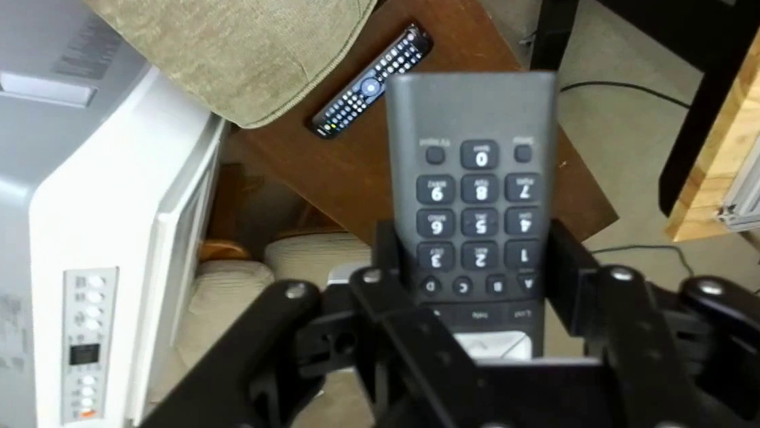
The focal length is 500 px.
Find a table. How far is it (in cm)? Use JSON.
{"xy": [470, 27], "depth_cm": 67.8}
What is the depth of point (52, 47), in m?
0.671
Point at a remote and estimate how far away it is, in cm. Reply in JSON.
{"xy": [477, 115], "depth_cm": 14.2}
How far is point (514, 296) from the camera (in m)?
0.153
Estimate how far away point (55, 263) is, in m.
0.484
